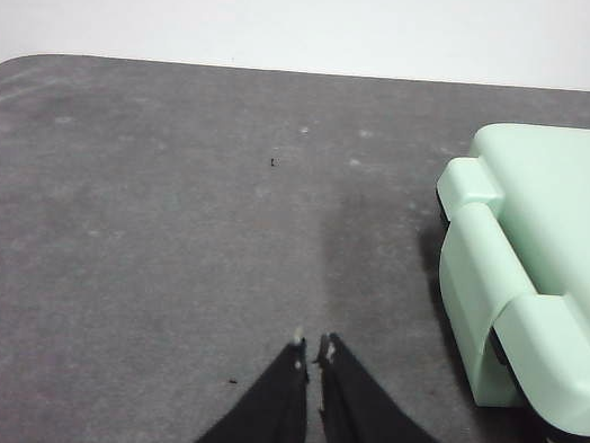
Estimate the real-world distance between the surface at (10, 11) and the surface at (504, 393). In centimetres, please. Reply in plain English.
The straight-line distance between the surface at (10, 11) and the surface at (504, 393) is 70 centimetres.

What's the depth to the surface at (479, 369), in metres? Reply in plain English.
Looking through the camera, the surface at (479, 369) is about 0.23 metres away.

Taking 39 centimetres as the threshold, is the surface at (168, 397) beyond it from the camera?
no

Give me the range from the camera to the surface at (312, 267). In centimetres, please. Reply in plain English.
From the viewpoint of this photo, the surface at (312, 267) is 33 centimetres away.

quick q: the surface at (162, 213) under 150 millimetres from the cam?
no

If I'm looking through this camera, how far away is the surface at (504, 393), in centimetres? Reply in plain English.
The estimated depth of the surface at (504, 393) from the camera is 23 centimetres.

